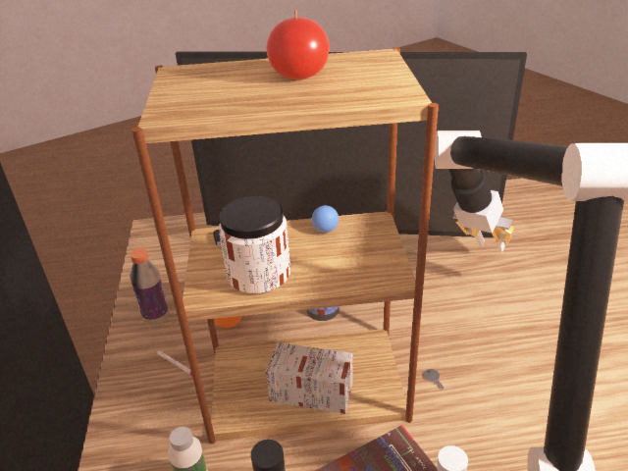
Q: Which one's nearer, the jar at (254, 244) or the ball at (325, 219)?
A: Closer: the jar
Q: Give me the depth of the bottle at (185, 451). Give it in cm.
A: The bottle at (185, 451) sits about 79.5 cm away.
Q: closer to camera: point (246, 76) or point (337, 113)?
A: Point (337, 113) is the nearer one.
Q: The ball at (325, 219) and the jar at (254, 244): distance? Give it in cm.
A: ~16.2 cm
Q: How much further from the lens than point (295, 383) is point (265, 158)? Give it in cm.
A: It's 22.3 cm deeper.
Q: distance from point (265, 158) to the bottle at (185, 451)? Give it in cm.
A: It comes to 55.3 cm.
Q: Which one is deeper in the image, point (560, 261) or point (231, 347)?
A: I think point (560, 261).
Q: In this picture, how far from the camera is point (138, 262)? Give it in cm.
A: It's roughly 104.3 cm from the lens.
